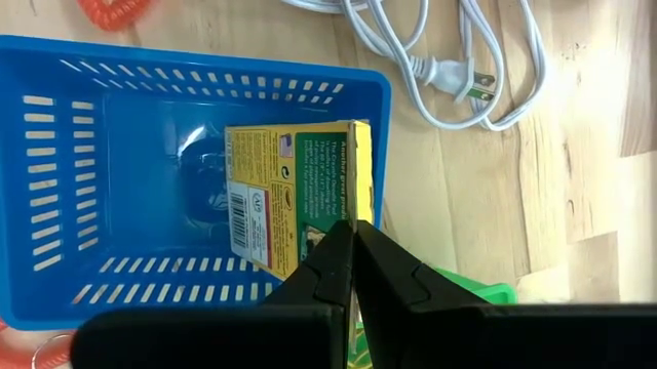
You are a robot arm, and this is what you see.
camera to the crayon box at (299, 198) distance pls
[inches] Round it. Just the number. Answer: 5
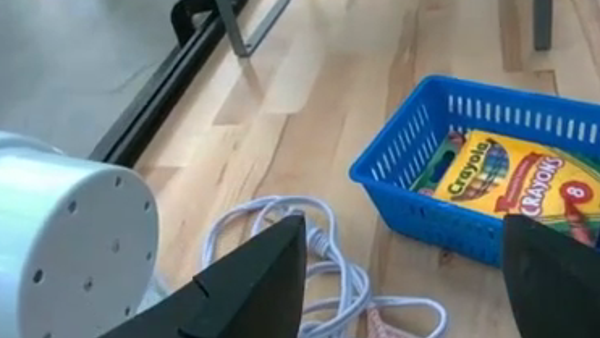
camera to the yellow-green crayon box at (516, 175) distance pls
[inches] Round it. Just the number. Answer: 12
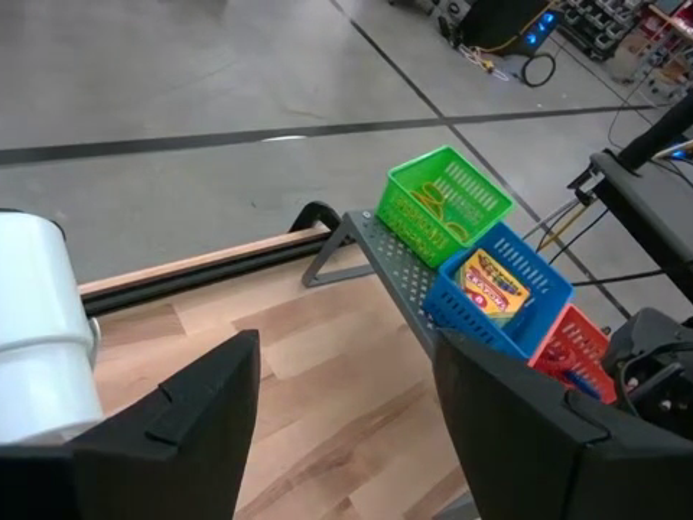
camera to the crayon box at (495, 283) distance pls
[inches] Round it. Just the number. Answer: 20
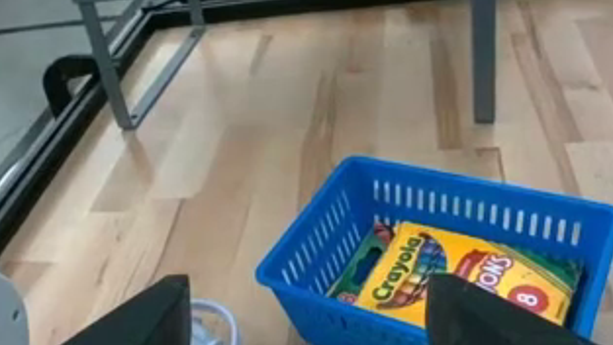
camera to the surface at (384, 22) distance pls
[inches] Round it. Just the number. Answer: 27
